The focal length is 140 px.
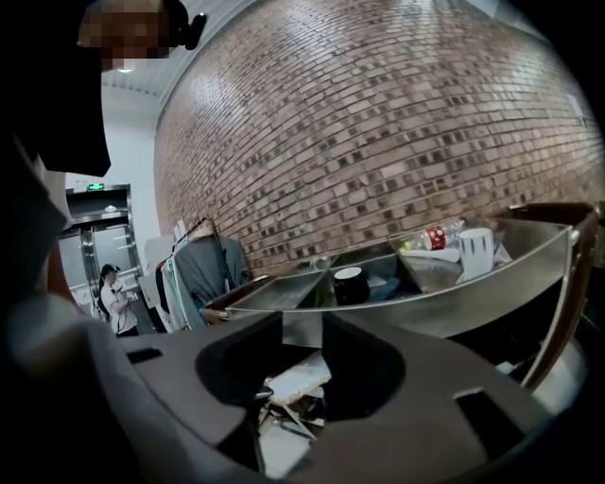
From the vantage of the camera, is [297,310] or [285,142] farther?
[285,142]

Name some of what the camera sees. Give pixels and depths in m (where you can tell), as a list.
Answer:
- clothes rack [204,265]: 0.752 m
- person [115,297]

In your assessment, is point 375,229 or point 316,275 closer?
point 316,275

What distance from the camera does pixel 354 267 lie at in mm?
398

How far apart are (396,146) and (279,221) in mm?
701

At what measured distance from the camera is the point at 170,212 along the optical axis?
1628mm

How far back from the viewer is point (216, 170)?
100.3 cm

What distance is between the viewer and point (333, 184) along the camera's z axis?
2.116ft

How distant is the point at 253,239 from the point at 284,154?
0.561m

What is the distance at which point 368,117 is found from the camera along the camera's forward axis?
0.510 m

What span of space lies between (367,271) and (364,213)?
32.0 cm

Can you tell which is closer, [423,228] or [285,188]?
[423,228]

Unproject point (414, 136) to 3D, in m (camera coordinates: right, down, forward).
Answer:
(0.488, -0.454, 0.447)

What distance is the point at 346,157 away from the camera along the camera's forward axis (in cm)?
59.4

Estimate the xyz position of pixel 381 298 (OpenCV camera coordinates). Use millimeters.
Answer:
(165, 122, 267)

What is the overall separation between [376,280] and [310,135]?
72.8 centimetres

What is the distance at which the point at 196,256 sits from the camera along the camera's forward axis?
0.722m

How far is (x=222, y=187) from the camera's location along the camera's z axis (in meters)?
0.989
